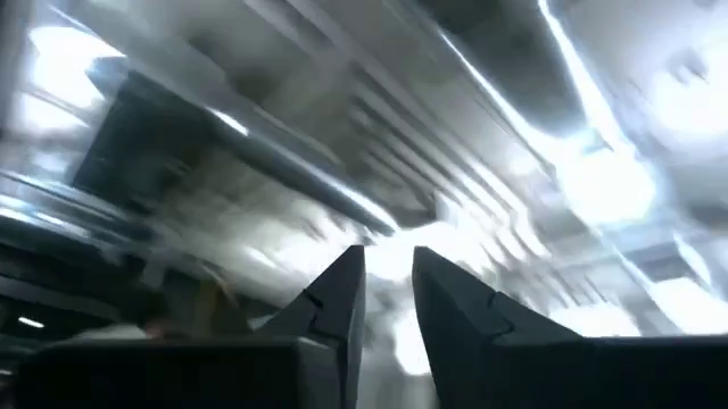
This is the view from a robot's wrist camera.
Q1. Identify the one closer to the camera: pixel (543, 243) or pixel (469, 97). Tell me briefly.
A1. Pretty sure it's pixel (469, 97).

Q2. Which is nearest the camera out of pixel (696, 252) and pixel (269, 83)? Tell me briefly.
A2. Pixel (269, 83) is nearer the lens.

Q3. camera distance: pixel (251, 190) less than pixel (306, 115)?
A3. nope

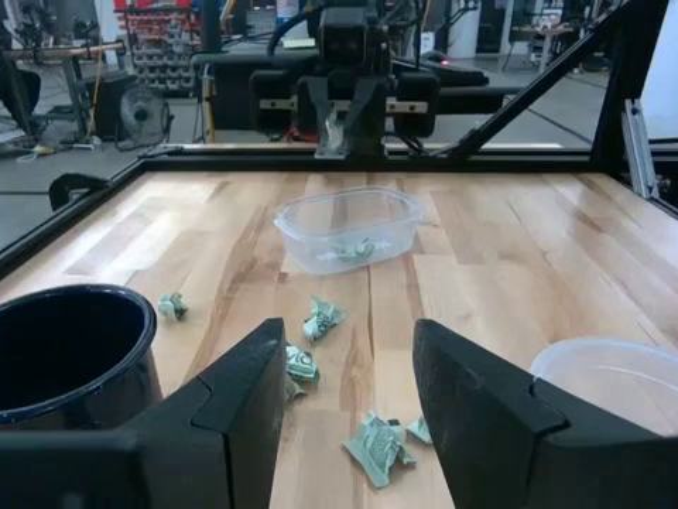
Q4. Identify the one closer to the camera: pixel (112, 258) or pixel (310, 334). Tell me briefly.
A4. Pretty sure it's pixel (310, 334).

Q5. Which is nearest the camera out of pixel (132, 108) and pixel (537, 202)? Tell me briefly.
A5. Pixel (537, 202) is nearer the lens.

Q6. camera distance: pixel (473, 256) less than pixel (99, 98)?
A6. yep

